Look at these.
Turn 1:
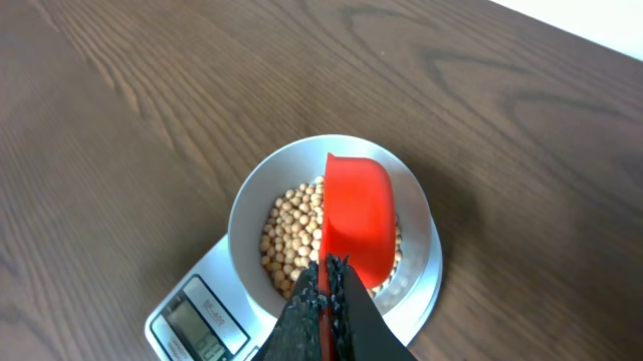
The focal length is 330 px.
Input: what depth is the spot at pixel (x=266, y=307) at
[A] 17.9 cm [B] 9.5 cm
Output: [A] 17.9 cm
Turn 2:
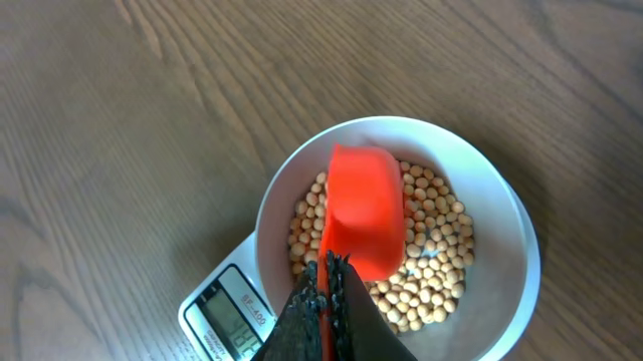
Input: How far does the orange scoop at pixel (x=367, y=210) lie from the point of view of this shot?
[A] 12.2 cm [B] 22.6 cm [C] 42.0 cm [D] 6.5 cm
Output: [A] 12.2 cm
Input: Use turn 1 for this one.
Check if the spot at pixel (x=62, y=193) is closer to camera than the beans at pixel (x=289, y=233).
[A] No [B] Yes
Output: [A] No
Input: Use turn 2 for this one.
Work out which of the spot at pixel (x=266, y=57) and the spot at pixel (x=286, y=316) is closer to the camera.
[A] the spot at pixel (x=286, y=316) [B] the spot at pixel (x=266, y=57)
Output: [A] the spot at pixel (x=286, y=316)
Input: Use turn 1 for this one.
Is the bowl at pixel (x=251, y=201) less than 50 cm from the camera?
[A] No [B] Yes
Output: [B] Yes
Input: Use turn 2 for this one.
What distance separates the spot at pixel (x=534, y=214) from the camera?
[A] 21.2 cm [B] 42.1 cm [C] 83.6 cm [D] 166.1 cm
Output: [A] 21.2 cm
